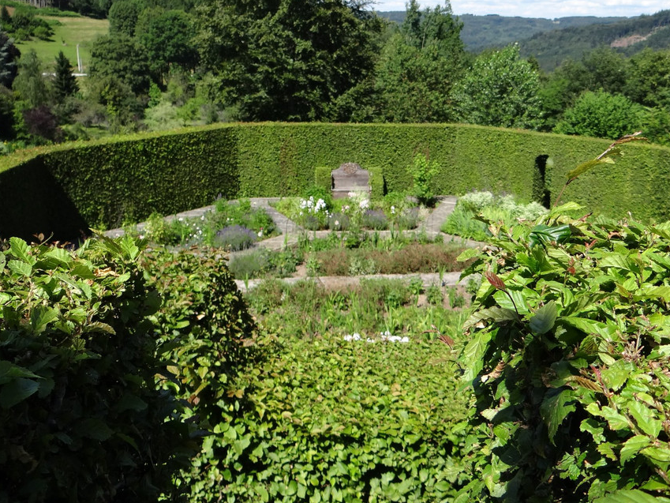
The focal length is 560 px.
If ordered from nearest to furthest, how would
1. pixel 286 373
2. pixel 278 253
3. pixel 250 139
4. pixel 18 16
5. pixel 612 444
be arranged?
pixel 612 444, pixel 286 373, pixel 278 253, pixel 250 139, pixel 18 16

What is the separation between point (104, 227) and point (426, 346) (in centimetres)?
974

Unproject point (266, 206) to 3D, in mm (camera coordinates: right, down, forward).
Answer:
(-1794, -1191, 14716)

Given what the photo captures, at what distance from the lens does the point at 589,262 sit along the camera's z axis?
7.01 feet

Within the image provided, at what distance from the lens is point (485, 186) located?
15614mm

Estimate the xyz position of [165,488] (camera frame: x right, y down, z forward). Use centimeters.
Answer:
(-61, 86, 209)

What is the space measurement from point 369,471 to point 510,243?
1832mm

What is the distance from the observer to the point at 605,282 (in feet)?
6.53

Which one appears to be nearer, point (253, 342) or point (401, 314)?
point (253, 342)

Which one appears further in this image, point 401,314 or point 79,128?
point 79,128

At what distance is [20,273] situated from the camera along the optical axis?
6.51 feet

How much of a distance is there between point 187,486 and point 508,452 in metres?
1.82

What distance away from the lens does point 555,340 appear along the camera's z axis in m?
1.86

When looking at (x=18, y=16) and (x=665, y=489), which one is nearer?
(x=665, y=489)

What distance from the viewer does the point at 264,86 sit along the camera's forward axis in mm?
21999

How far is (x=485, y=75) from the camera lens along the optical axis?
24.3 metres

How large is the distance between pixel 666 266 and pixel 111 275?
7.07ft

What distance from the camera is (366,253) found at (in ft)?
30.8

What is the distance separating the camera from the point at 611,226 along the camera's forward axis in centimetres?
263

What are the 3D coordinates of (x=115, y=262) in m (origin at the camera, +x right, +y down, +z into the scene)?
(-0.93, 0.05, 2.42)

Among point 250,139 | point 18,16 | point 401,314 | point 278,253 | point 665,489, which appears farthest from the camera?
point 18,16

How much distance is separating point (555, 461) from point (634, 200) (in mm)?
10847

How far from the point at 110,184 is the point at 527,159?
10192 mm
